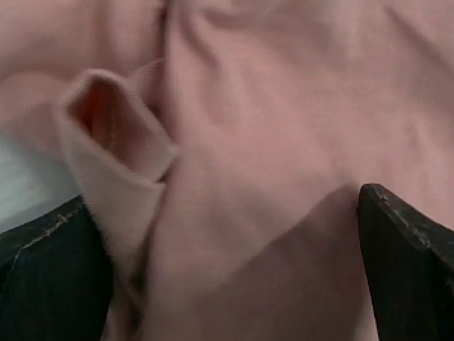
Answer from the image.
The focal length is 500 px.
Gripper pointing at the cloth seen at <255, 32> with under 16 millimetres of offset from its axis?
Nope
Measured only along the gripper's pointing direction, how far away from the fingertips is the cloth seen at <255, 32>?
0.041 metres from the fingertips.
